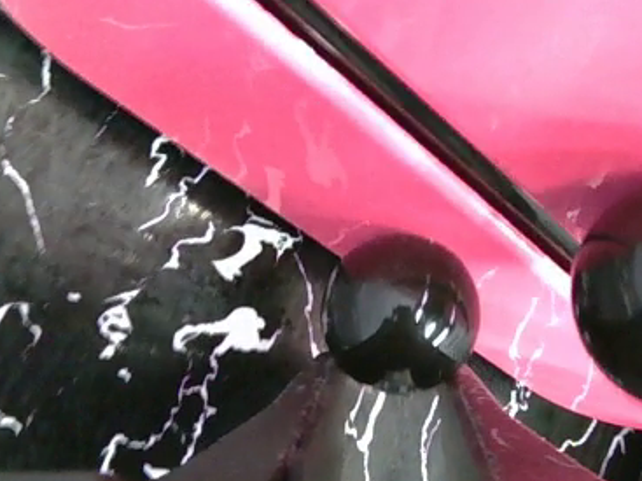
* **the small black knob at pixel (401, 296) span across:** 2.8 cm.
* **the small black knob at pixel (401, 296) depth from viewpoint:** 11.7 cm.
